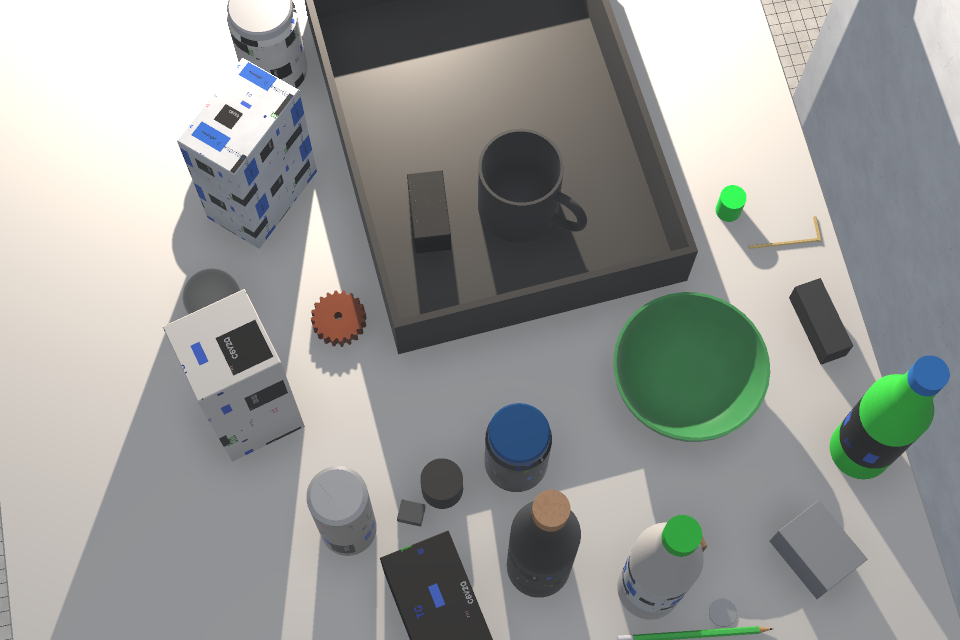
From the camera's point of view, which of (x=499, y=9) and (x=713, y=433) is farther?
(x=499, y=9)

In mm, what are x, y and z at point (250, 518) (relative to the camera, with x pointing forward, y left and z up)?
(1381, 217, -188)

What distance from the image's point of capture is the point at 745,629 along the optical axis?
4.398ft

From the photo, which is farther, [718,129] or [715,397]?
[718,129]

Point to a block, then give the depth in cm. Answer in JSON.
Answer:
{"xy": [817, 549], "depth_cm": 132.8}

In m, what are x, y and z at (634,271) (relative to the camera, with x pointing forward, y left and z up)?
(1.404, -0.149, 0.047)

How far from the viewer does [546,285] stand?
138.6 cm

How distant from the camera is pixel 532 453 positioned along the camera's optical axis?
1.30 metres

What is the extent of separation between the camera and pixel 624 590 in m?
1.31

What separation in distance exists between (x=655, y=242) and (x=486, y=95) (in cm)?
24.0

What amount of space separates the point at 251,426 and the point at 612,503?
348 millimetres

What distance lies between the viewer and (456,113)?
60.31 inches

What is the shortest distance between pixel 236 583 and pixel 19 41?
638 millimetres

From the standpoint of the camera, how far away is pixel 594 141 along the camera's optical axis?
1.52m

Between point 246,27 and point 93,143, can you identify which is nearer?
point 246,27

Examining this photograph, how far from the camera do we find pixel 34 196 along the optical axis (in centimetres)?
149.8

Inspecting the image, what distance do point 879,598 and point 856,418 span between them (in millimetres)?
180

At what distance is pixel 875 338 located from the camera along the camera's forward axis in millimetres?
2402
